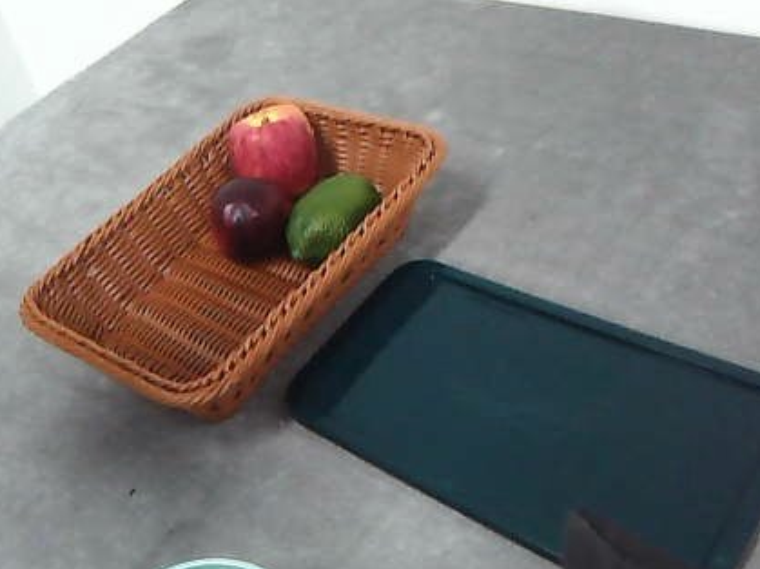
| left or right from the fingertips to the flat dark green tray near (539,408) | right |
| gripper approach offset of the flat dark green tray | 33.4 cm |
